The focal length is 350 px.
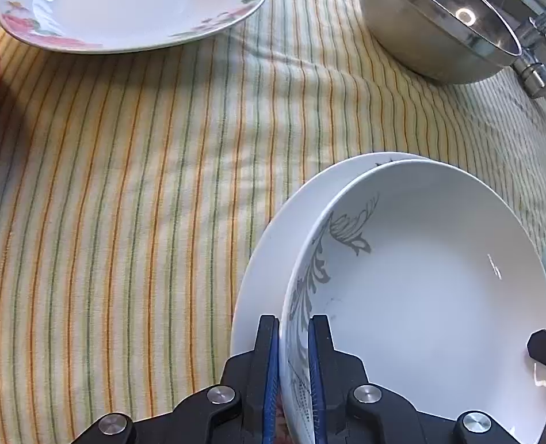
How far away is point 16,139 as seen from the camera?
0.143 metres

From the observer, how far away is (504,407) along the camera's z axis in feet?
0.483

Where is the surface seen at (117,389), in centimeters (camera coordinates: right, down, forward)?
(-6.6, 6.9, 12.6)

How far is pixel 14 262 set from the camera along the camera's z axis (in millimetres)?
128

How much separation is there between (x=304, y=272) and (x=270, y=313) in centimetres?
1.9

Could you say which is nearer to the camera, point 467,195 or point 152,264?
point 152,264

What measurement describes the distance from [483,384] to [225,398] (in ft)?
0.533

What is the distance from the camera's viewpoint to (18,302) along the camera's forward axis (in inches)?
4.83

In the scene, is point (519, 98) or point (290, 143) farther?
point (519, 98)

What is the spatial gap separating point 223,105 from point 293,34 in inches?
3.48

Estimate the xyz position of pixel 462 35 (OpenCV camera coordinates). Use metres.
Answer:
(0.119, -0.122, 0.180)

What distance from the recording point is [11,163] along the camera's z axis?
0.140 meters

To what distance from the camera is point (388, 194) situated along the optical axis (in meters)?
0.158

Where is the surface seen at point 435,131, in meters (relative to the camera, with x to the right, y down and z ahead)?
(0.115, -0.066, 0.229)

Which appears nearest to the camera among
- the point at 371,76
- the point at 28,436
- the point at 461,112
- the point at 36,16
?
the point at 28,436

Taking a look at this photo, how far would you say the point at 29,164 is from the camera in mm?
143

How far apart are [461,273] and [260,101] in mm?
150

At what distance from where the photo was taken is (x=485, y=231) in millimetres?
176

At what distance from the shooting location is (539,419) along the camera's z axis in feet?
0.433

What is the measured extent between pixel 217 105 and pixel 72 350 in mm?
140

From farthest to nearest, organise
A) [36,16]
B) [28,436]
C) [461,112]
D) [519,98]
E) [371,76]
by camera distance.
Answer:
[519,98] → [461,112] → [371,76] → [36,16] → [28,436]

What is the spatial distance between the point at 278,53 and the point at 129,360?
0.635 ft

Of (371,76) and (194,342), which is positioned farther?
(371,76)
